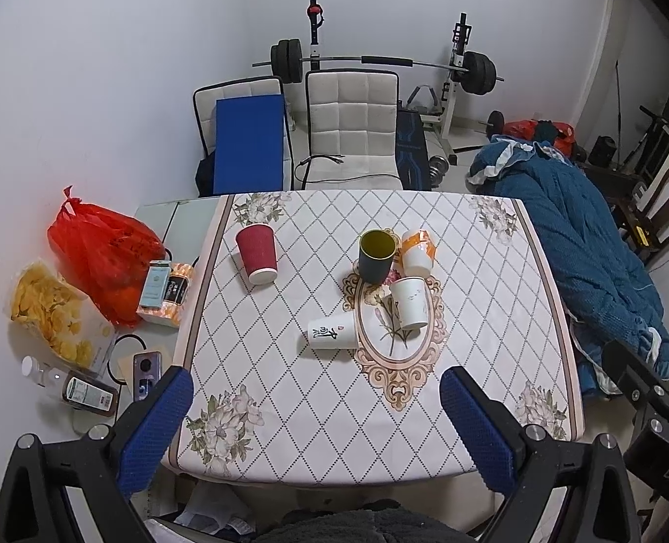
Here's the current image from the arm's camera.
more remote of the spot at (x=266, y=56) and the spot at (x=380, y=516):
spot at (x=266, y=56)
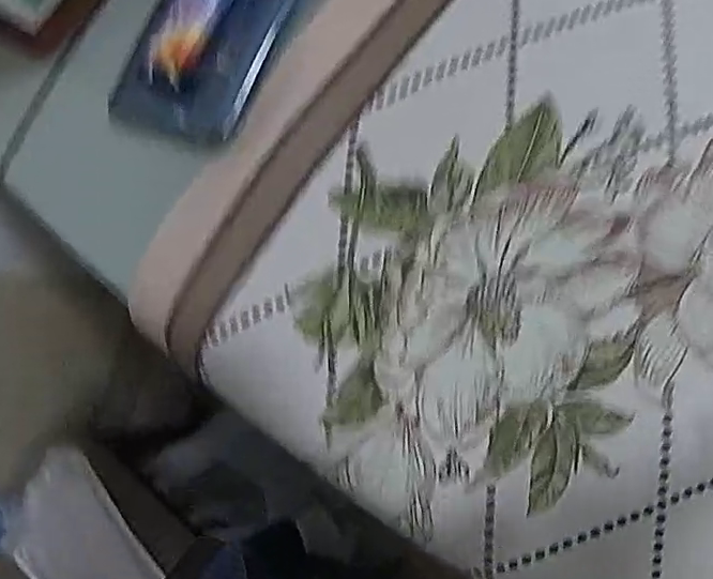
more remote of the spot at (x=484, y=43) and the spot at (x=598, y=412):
spot at (x=484, y=43)
